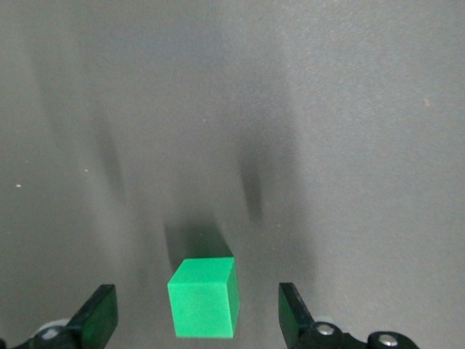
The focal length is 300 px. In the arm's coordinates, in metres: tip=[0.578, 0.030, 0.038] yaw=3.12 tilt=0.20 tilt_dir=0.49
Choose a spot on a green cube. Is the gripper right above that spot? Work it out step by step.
Green cube: pixel (203, 297)
Spot straight below the gripper: (201, 298)
Offset right in the picture ≈ 0.001 m
Offset up in the picture ≈ 0.001 m
Picture right, in the arm's axes = (cos(yaw), sin(yaw)) = (cos(3.12), sin(3.12)) = (-1.000, 0.022)
Picture up, in the arm's axes = (-sin(yaw), cos(yaw)) = (-0.022, -1.000)
Move = offset right × picture right + offset up × picture up = 0.001 × (-1.000, 0.022) + 0.001 × (-0.022, -1.000) = (-0.001, -0.001) m
Target = tip + move = (0.578, 0.030) + (-0.001, -0.001) = (0.577, 0.029) m
Length of the move = √((-0.001)² + (-0.001)²) = 0.001 m
Lined up (within 0.02 m)? 0.001 < 0.02, so yes
